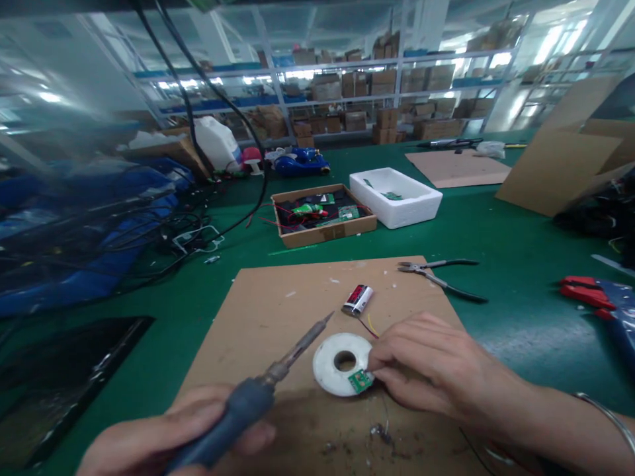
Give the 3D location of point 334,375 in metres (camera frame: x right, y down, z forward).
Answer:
(0.015, 0.157, 0.179)

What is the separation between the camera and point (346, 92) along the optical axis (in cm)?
307.6

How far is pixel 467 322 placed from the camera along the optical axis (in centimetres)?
24.0

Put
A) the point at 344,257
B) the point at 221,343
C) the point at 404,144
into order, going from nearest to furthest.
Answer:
the point at 221,343, the point at 344,257, the point at 404,144

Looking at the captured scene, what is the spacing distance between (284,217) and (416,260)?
1.044 ft

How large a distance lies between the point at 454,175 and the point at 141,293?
0.830 metres

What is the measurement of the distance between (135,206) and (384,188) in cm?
56.1

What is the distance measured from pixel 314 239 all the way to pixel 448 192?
0.412 metres

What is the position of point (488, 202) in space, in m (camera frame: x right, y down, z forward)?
(0.412, -0.114, 0.444)

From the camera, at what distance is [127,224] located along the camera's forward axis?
0.454 m

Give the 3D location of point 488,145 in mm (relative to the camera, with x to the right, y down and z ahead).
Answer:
(632, -455, 678)

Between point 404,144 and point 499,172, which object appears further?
point 404,144

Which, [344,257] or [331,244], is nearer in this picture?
[344,257]

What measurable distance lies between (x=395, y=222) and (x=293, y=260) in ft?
0.731

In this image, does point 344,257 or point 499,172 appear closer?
point 344,257

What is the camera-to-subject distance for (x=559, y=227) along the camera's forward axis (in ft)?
1.128

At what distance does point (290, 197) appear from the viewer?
0.528 metres

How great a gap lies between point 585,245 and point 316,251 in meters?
0.478

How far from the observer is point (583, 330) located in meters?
0.208

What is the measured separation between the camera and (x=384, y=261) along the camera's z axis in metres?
0.339

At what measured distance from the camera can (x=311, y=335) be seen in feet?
0.514

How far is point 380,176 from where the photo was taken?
51.2cm

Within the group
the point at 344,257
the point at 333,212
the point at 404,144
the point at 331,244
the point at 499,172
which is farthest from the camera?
the point at 404,144
